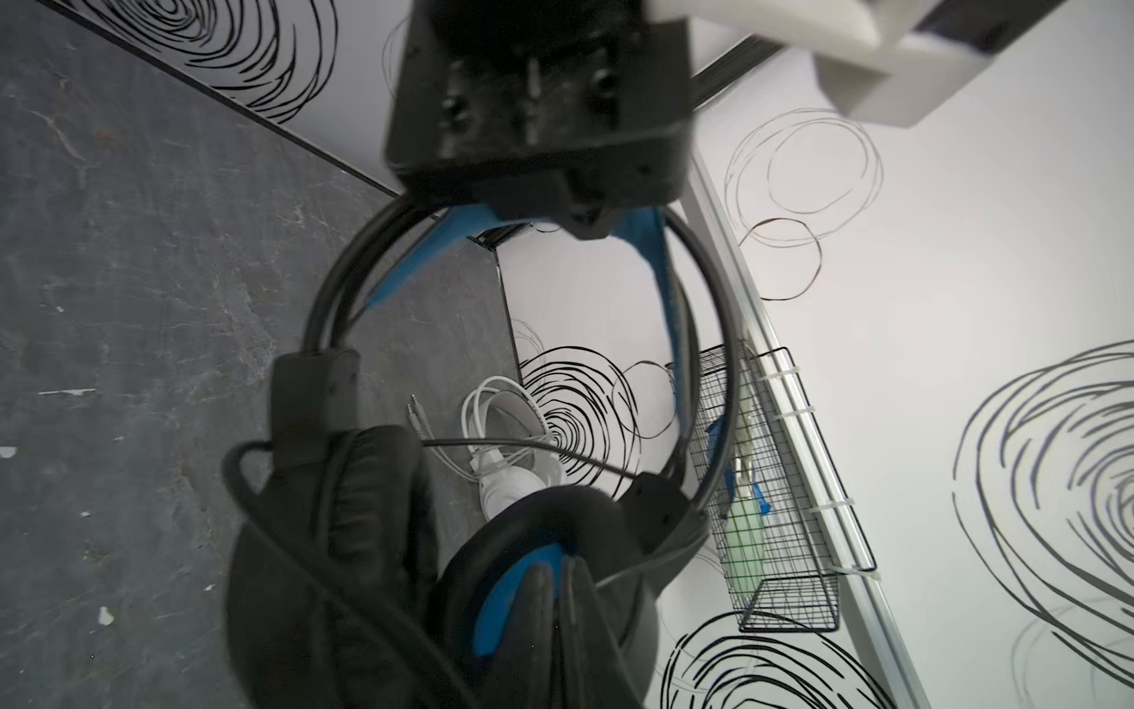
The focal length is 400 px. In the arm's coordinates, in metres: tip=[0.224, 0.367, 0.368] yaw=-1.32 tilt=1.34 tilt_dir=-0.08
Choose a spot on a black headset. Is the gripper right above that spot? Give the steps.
Black headset: pixel (380, 553)
Where the gripper would land: (87, 667)
Error right in the picture ≈ -0.007 m (measured in the arm's xy plane; from this camera angle, the point appears right of the landing spot)
Error up in the picture ≈ 0.014 m
Picture right, in the arm's axes = (cos(yaw), sin(yaw)) = (cos(-1.32), sin(-1.32)) = (0.248, -0.969)
Picture up, in the arm's axes = (-sin(yaw), cos(yaw)) = (0.969, 0.248)
Move = error right * picture right + error up * picture up = -0.007 * (0.248, -0.969) + 0.014 * (0.969, 0.248) = (0.012, 0.010) m
New position = tip + move = (0.224, 0.367) + (0.012, 0.010) = (0.236, 0.377) m
Distance to move = sqrt(0.012^2 + 0.010^2) = 0.016 m
Lined up (within 0.02 m)? 0.016 < 0.02, so yes
